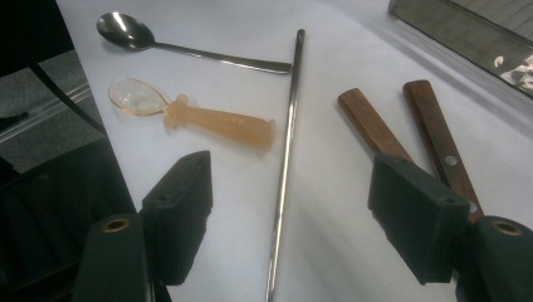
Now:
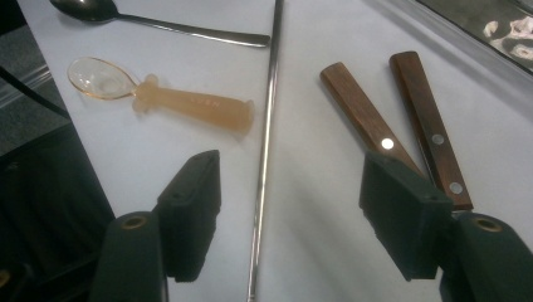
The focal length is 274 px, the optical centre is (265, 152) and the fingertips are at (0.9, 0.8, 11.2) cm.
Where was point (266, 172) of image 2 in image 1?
[285, 186]
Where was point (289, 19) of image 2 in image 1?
[309, 50]
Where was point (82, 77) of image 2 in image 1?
[121, 95]
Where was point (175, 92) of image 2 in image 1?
[203, 110]
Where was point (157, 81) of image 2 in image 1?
[187, 100]
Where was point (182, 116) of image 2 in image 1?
[208, 133]
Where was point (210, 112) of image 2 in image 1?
[235, 129]
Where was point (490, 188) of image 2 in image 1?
[506, 209]
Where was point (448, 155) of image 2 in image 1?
[461, 176]
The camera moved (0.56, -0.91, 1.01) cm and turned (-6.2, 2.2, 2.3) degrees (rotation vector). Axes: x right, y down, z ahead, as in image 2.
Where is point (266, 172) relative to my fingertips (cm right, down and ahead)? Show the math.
Same point in image 1: (285, 186)
Lens distortion: small
Corrected for the turn = (285, 186) rotated by (6.2, -2.2, -2.3) degrees = (275, 156)
Parallax in y = 156 - 172 = -16 px
Pixels from centre = 156 - 152 = 4 px
Depth = (focal length * move down - pixels from centre * move ahead) / parallax = (274 * (-0.91) - 4 * 1.01) / (-16) = (-249.34 - 4.04) / (-16) = -253.38 / (-16) = 15.8 cm
Right of the camera = (x - centre x) * depth / focal length = (266 - 265) * 15.8 / 274 = 0.1 cm
Down from the camera = (y - centre y) * depth / focal length = (172 - 152) * 15.8 / 274 = 1.2 cm
Offset = (right, down, depth) - fingertips = (0.1, 1.2, 15.8) - (0.9, 0.8, 11.2) = (-0.8, 0.4, 4.6) cm
Would the fingertips close on that exact spot? no
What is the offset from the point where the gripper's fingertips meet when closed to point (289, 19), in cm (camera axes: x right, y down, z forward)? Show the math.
Same point in image 1: (309, 50)
Lens distortion: small
Corrected for the turn = (309, 50) rotated by (6.2, -2.2, -2.3) degrees = (295, 14)
Parallax in x = 295 - 289 = 6 px, too small to triangulate
Estimated depth: about 20.0 cm
Right of the camera = (x - centre x) * depth / focal length = (289 - 265) * 20.0 / 274 = 1.8 cm
Down from the camera = (y - centre y) * depth / focal length = (19 - 152) * 20.0 / 274 = -9.7 cm
Offset = (right, down, depth) - fingertips = (1.8, -9.7, 20.0) - (0.9, 0.8, 11.2) = (0.9, -10.5, 8.8) cm
Would the fingertips close on that exact spot? no
